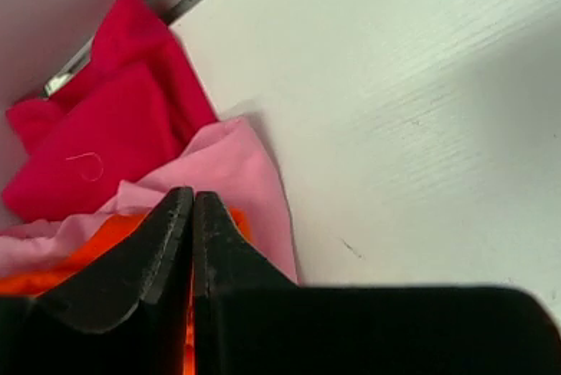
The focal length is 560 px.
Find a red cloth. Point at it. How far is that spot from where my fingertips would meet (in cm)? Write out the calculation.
Where the fingertips would meet: at (194, 201), depth: about 14.9 cm
Red cloth: at (129, 112), depth: about 38.4 cm
Ahead = object depth - fingertip depth = 38.4 - 14.9 = 23.5 cm
Right of the fingertips: about -5.3 cm
Down from the fingertips: about -3.3 cm
Distance = sqrt(ahead^2 + right^2 + down^2) = sqrt(23.5^2 + (-5.3)^2 + (-3.3)^2) = 24.3 cm
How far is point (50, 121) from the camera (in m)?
0.438
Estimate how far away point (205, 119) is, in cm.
39.0
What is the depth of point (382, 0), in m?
0.324
